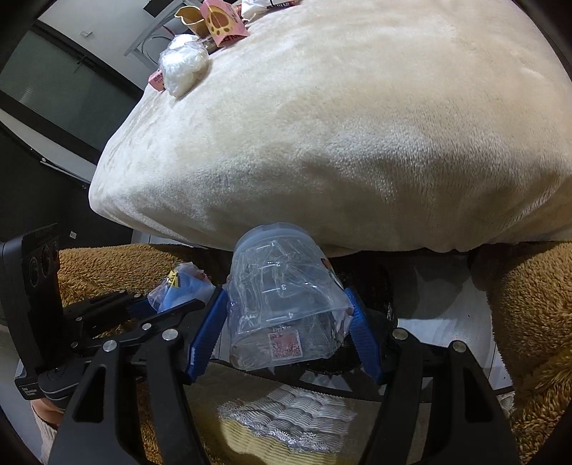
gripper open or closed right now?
It's partly open, with the fingers apart around an object.
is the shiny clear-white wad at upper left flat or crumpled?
crumpled
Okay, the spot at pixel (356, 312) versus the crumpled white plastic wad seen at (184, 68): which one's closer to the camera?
The spot at pixel (356, 312).
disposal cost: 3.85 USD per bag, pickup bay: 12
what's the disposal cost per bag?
3.85 USD
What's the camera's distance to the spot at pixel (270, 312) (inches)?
3.7 inches.
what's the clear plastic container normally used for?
holding food or small items
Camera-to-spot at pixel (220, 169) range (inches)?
4.9 inches.
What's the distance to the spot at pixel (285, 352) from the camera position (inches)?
3.8 inches.
